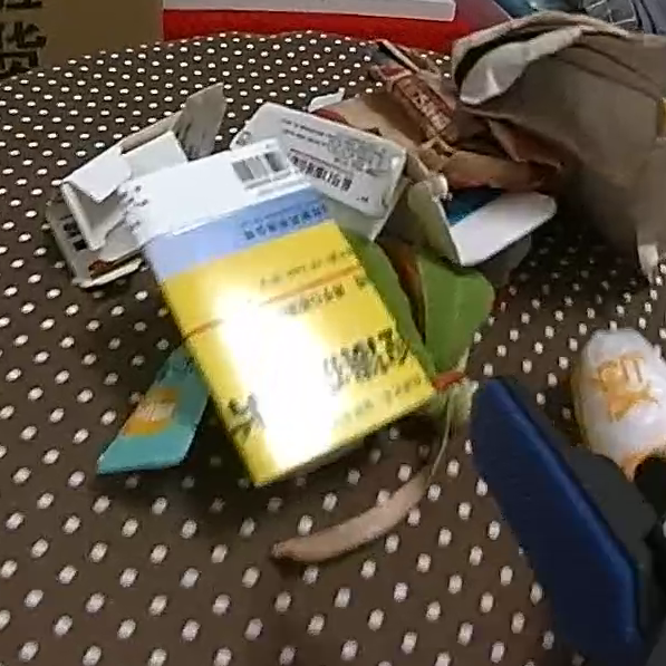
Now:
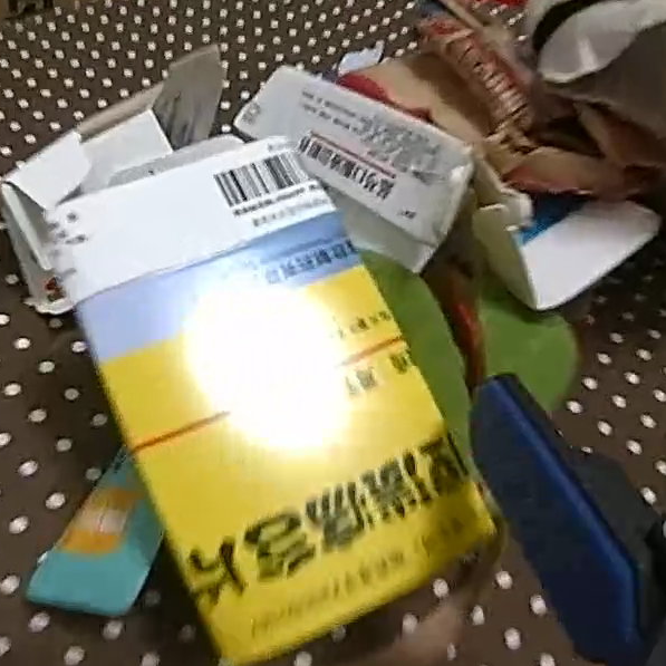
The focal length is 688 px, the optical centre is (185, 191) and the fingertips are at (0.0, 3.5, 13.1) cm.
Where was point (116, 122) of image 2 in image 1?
[147, 140]
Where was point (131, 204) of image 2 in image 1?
[177, 179]
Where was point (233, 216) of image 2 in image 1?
[245, 190]
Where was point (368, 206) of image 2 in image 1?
[335, 197]
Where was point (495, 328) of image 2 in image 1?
[431, 278]
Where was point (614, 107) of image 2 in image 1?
[516, 122]
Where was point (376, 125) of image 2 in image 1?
[339, 139]
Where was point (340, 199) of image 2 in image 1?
[315, 187]
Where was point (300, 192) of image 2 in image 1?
[289, 174]
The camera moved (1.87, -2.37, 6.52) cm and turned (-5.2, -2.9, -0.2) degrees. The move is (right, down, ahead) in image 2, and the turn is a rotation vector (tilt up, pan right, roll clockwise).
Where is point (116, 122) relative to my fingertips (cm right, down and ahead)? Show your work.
In image 1: (147, 140)
Lens distortion: small
Corrected for the turn = (147, 140) rotated by (5.2, 2.9, 0.2) degrees = (182, 77)
Parallax in x = 182 − 116 = 66 px
Pixels from centre = 182 − 185 = -3 px
Depth = (focal length × move right − pixels from centre × move ahead) / parallax = (688 × 1.87 − (-3) × 6.52) / 66 = (1286.56 − (-19.56)) / 66 = 1306.12 / 66 = 19.8 cm
Right of the camera = (x − centre x) × depth / focal length = (116 − 185) × 19.8 / 688 = -2.0 cm
Down from the camera = (y − centre y) × depth / focal length = (122 − 191) × 19.8 / 688 = -2.0 cm
From the fingertips = (right, down, depth) − fingertips = (-2.0, -2.0, 19.8) − (0.0, 3.5, 13.1) = (-2.0, -5.5, 6.7) cm
Between the fingers? no
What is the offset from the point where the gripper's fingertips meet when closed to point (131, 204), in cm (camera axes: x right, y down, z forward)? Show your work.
In image 1: (177, 179)
Lens distortion: small
Corrected for the turn = (177, 179) rotated by (5.2, 2.9, 0.2) degrees = (212, 116)
Parallax in y = 116 − 204 = -88 px
Pixels from centre = 116 − 191 = -75 px
Depth = (focal length × move down − pixels from centre × move ahead) / parallax = (688 × (-2.37) − (-75) × 6.52) / (-88) = (-1630.56 − (-489)) / (-88) = -1141.56 / (-88) = 13.0 cm
Right of the camera = (x − centre x) × depth / focal length = (131 − 185) × 13.0 / 688 = -1.0 cm
Down from the camera = (y − centre y) × depth / focal length = (204 − 191) × 13.0 / 688 = 0.2 cm
From the fingertips = (right, down, depth) − fingertips = (-1.0, 0.2, 13.0) − (0.0, 3.5, 13.1) = (-1.0, -3.3, -0.1) cm
Between the fingers? no
